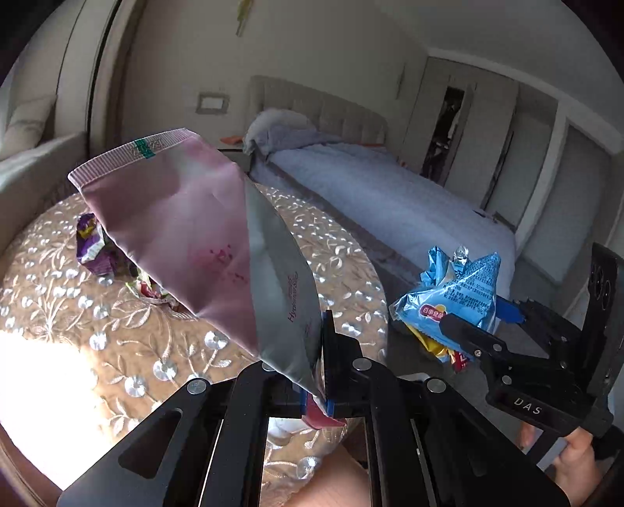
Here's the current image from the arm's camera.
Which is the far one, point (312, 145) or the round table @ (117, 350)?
point (312, 145)
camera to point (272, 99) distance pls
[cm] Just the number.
166.6
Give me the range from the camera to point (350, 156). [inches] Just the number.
71.6
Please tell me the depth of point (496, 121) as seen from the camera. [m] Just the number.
2.029
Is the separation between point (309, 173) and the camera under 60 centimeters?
No
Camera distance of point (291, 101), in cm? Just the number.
178.4
